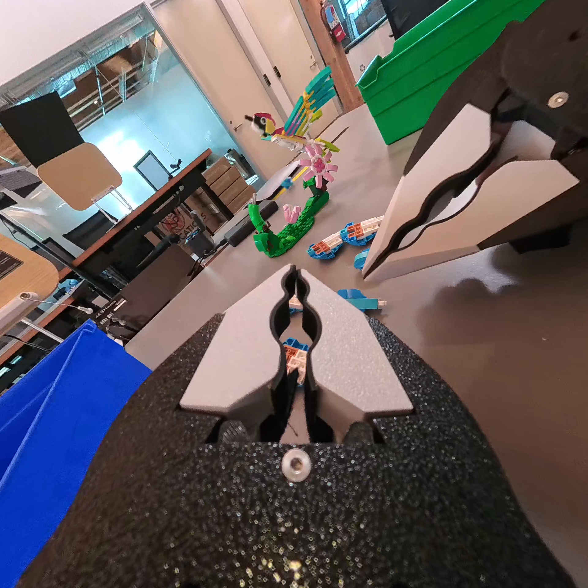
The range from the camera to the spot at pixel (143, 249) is 243 centimetres.
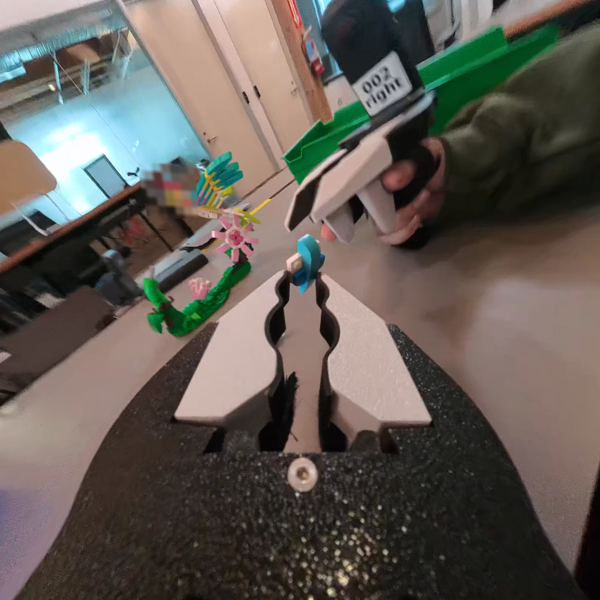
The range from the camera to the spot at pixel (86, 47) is 281 centimetres.
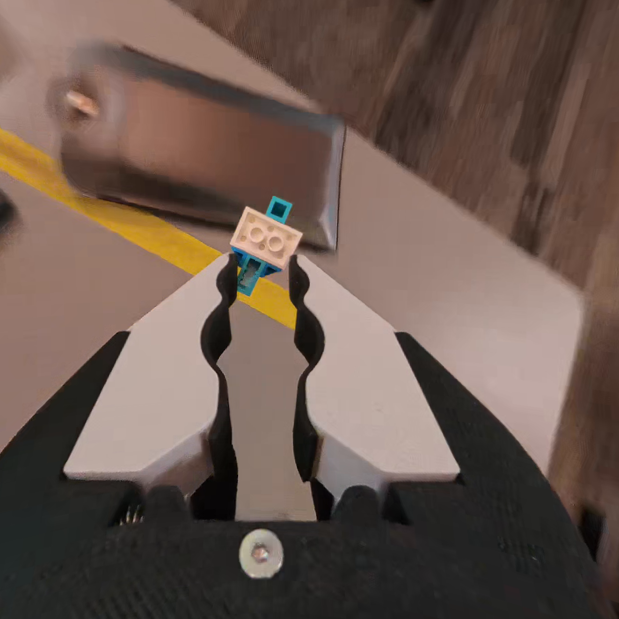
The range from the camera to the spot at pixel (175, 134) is 25 centimetres.
